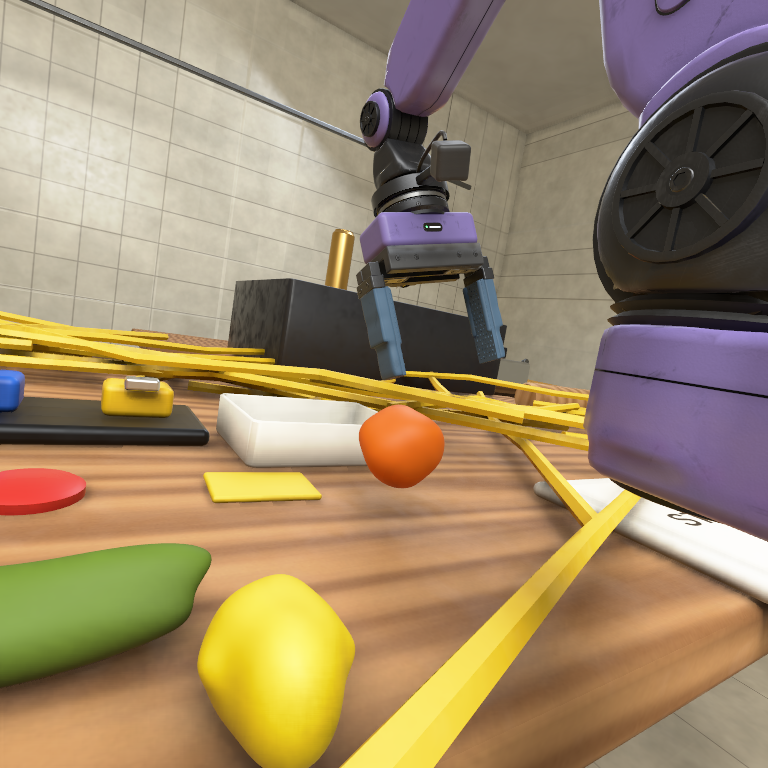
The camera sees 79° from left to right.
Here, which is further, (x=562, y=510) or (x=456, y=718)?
(x=562, y=510)

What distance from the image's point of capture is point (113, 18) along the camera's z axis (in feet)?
8.299

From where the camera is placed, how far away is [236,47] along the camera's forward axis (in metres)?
2.869

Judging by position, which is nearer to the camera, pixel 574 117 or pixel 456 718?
pixel 456 718

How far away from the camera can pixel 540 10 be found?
2.716 metres

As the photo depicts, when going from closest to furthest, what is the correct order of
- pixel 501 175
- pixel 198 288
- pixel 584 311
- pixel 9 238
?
pixel 9 238, pixel 198 288, pixel 584 311, pixel 501 175

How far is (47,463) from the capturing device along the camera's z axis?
1.291 ft

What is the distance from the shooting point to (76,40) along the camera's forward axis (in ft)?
8.084

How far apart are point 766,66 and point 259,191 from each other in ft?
10.958

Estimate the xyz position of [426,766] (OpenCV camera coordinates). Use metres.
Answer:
(0.011, 0.102, 0.122)

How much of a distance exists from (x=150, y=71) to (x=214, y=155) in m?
0.520

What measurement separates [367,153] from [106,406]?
3440mm

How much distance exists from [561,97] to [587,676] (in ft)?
14.020

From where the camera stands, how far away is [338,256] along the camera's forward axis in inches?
74.96

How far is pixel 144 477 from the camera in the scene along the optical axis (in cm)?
39.8

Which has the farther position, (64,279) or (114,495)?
(64,279)

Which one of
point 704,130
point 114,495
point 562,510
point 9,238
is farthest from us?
point 9,238

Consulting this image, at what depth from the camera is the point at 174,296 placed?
2.928 meters

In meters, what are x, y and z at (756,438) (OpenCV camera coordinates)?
(0.092, 0.013, 0.113)

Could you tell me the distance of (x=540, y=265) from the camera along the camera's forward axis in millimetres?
3983

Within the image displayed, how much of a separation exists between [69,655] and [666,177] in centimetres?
26.3

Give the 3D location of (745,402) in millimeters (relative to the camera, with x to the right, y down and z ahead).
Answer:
(91, 5, 116)

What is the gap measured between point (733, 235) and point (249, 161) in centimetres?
337.8
